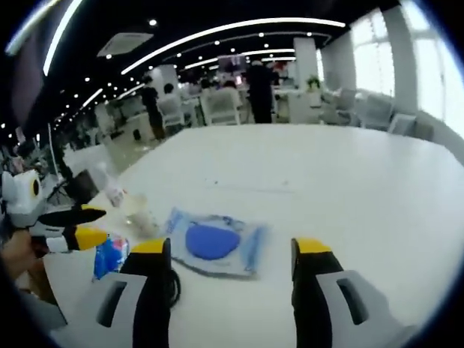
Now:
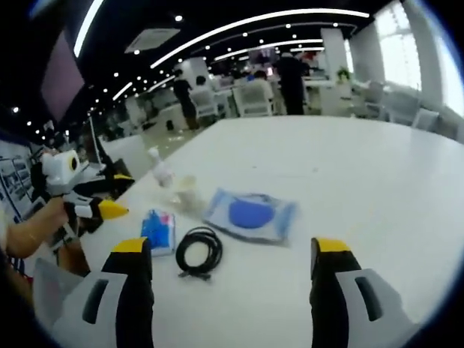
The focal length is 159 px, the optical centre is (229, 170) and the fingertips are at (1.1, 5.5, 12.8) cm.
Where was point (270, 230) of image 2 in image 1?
[236, 262]
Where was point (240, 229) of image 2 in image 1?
[201, 262]
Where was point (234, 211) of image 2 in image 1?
[193, 239]
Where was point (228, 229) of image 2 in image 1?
[185, 261]
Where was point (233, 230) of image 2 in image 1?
[192, 263]
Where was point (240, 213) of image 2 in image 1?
[200, 240]
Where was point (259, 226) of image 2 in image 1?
[222, 256]
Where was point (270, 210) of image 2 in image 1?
[235, 236]
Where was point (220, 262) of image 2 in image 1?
[179, 299]
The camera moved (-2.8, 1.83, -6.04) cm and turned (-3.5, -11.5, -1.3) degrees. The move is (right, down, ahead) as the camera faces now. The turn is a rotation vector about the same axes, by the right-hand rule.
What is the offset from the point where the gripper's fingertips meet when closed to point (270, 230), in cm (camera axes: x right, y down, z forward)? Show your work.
In image 1: (236, 262)
Lens distortion: too large to triangulate
Depth by eye ≈ 29.6 cm
Right of the camera ≈ 8.3 cm
Down from the camera ≈ 12.0 cm
Offset = (right, down, depth) - fingertips = (8.3, 12.0, 29.6) - (1.1, 5.5, 12.8) = (7.2, 6.5, 16.8) cm
Between the fingers? no
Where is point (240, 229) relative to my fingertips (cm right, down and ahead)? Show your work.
In image 1: (201, 262)
Lens distortion: too large to triangulate
Depth by eye ≈ 31.7 cm
Right of the camera ≈ 2.4 cm
Down from the camera ≈ 12.3 cm
Offset = (right, down, depth) - fingertips = (2.4, 12.3, 31.7) - (1.1, 5.5, 12.8) = (1.3, 6.8, 18.9) cm
Between the fingers? no
